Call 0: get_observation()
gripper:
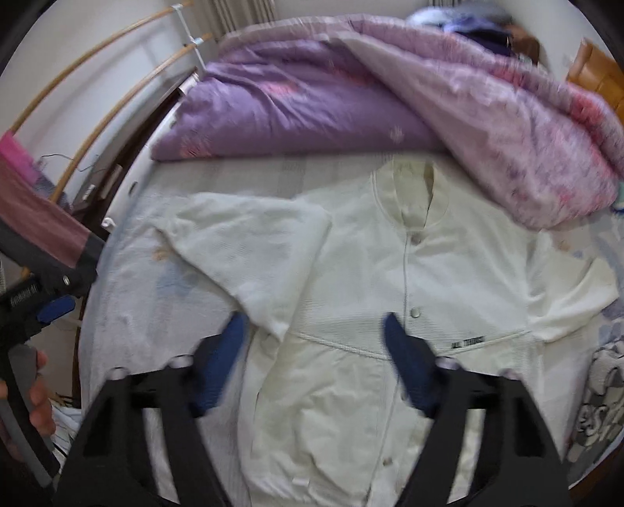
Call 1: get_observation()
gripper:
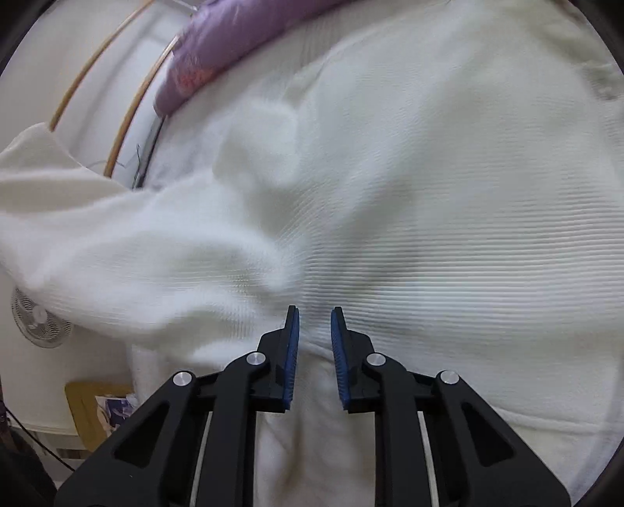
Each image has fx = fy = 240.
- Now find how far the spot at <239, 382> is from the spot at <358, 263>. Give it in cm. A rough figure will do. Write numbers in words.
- Nine centimetres
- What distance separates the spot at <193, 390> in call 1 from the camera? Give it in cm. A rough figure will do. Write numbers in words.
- Six centimetres
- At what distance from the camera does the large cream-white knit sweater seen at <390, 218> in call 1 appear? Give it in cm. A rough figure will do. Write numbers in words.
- Twelve centimetres
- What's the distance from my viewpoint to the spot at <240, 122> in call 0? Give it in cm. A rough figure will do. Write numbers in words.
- Fifty-four centimetres
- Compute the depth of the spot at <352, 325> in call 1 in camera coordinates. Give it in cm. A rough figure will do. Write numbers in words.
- Thirteen centimetres
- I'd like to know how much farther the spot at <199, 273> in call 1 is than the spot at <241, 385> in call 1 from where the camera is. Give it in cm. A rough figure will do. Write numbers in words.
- Nine centimetres
